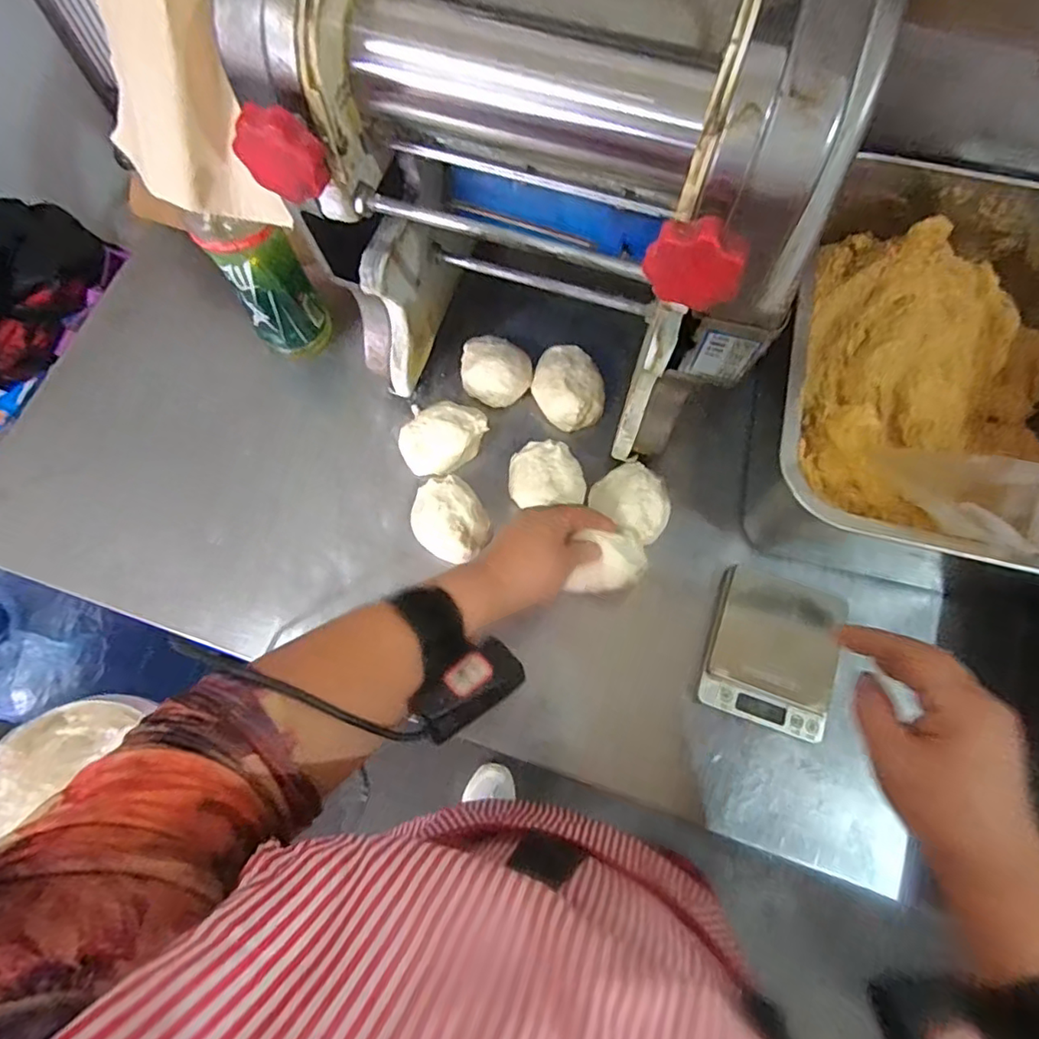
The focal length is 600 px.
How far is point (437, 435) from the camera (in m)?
0.541
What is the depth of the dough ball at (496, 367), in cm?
58.6
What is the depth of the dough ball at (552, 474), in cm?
55.7
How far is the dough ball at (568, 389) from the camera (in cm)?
58.5
